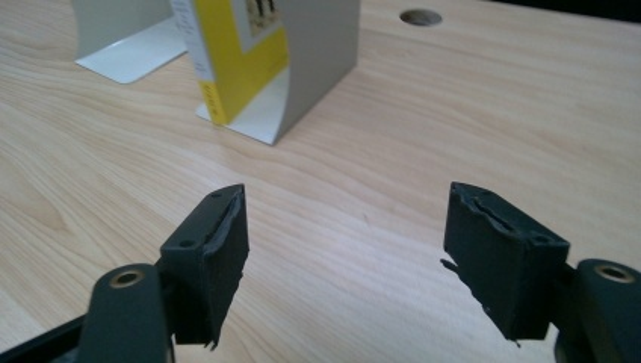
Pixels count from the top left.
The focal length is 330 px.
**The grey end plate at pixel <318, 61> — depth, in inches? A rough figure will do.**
10 inches.

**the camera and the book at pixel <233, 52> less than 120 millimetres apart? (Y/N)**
N.

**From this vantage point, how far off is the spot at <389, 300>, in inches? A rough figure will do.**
7 inches.

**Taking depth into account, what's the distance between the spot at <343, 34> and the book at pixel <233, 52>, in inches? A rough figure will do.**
4 inches.

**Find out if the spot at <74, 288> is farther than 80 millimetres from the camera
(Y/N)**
Y.

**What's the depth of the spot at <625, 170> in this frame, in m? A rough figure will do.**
0.22 metres.

